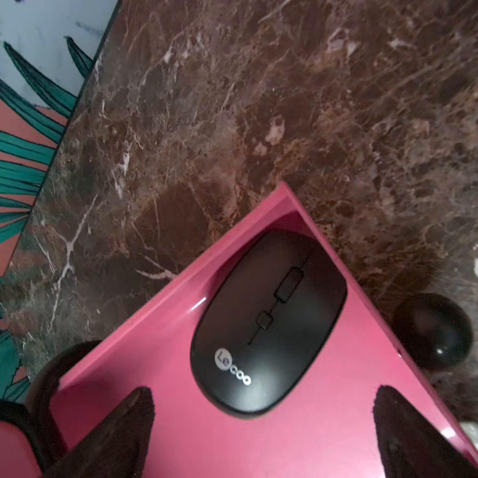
Operator: Estimate how far from the lens the scroll wheel is. I need it in inches.
Robot: 4.9 inches
Operator: How much more must the gripper move forward for its fingers to be level with the glossy black ball (inches)?
Robot: 0.9 inches
Operator: sideways move needed to align with the scroll wheel (inches)?
Robot: 0.5 inches right
Operator: Sideways and up-down adjustment to point the claw at the glossy black ball (inches)?
Robot: 2.7 inches right, 0.5 inches up
